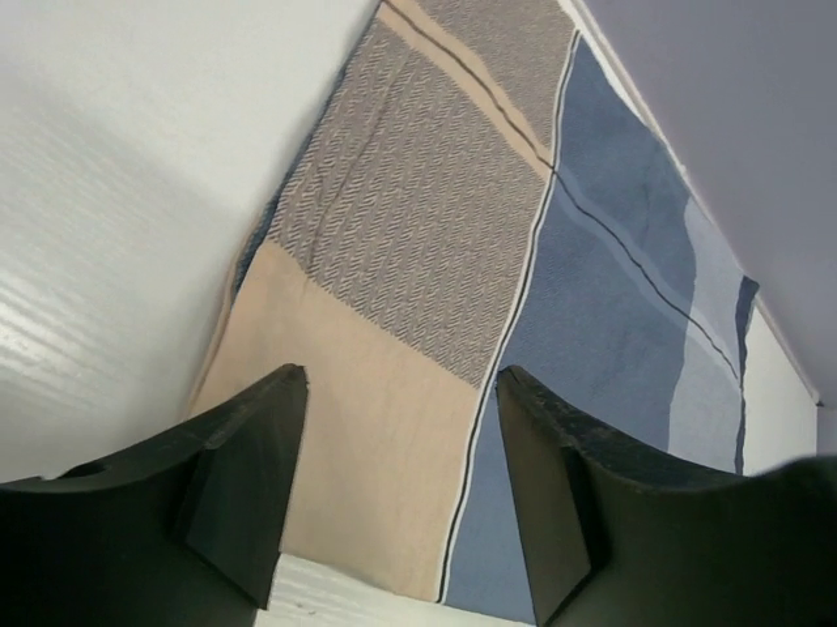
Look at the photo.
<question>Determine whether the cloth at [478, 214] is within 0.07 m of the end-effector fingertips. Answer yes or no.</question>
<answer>no</answer>
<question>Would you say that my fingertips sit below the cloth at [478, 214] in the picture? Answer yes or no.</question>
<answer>yes</answer>
